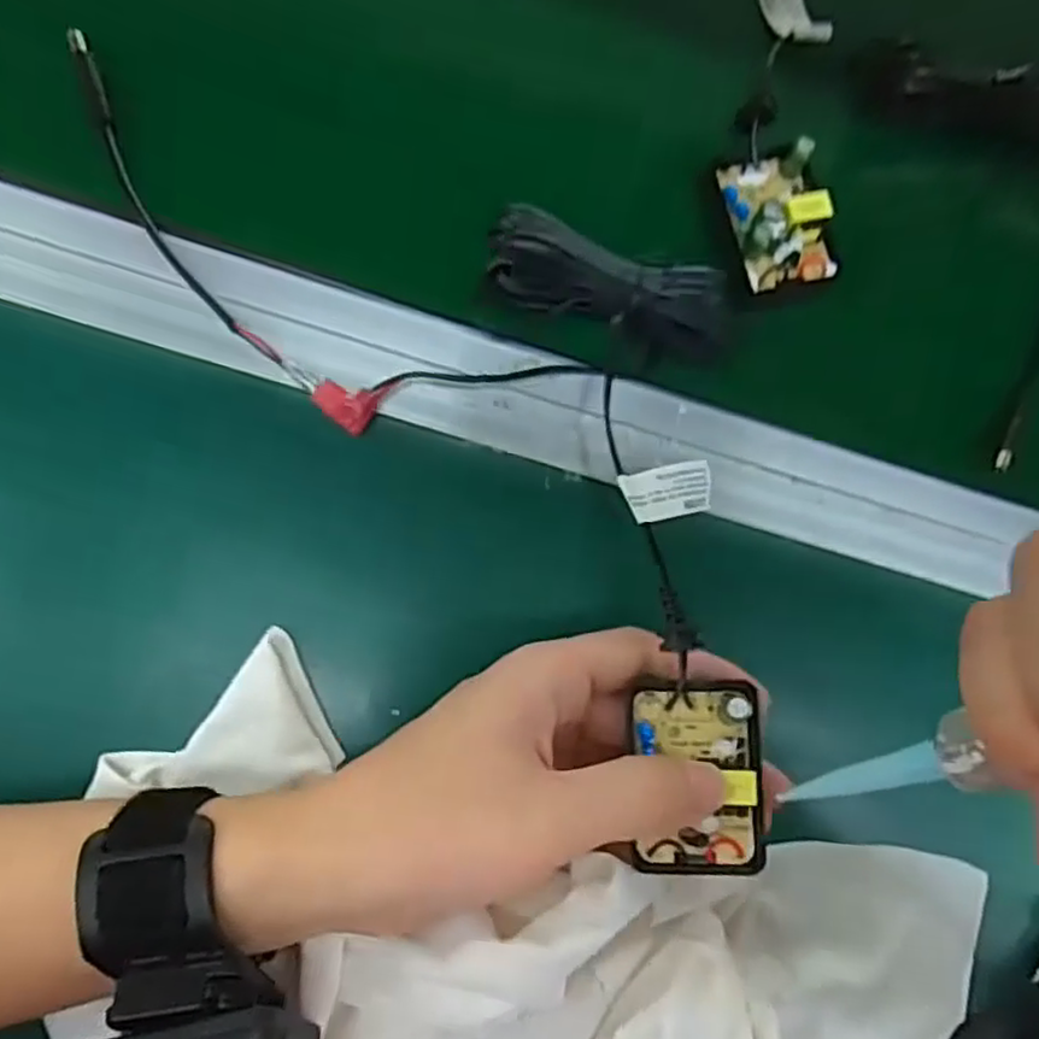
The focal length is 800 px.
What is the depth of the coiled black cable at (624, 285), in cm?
30.0
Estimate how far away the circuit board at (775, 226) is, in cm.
30.9
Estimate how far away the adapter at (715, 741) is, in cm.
24.5
